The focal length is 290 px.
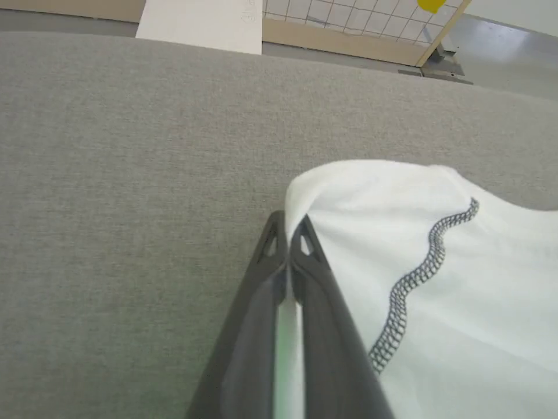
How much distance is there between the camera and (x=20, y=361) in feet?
0.42

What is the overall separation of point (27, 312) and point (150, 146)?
0.11 metres

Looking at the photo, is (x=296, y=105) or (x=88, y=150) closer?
(x=88, y=150)

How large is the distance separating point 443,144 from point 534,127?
119 mm

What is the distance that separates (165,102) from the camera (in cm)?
19.5

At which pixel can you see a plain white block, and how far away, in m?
[200, 26], 0.532 m

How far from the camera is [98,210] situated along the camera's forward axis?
0.16m

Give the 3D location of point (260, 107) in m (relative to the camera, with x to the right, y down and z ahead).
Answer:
(-0.014, -0.075, 0.207)

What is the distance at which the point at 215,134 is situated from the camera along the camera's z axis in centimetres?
18.9

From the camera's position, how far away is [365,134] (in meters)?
0.21

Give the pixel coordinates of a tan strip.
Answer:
(343,49)

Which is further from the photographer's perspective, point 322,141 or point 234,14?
point 234,14

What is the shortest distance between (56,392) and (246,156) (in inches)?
6.06

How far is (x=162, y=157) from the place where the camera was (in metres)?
0.18

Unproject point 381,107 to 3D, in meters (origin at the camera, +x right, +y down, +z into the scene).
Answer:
(0.082, -0.082, 0.228)

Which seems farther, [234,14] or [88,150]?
[234,14]

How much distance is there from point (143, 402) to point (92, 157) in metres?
0.14

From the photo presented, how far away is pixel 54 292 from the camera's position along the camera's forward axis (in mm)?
141

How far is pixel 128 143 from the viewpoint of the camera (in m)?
0.18
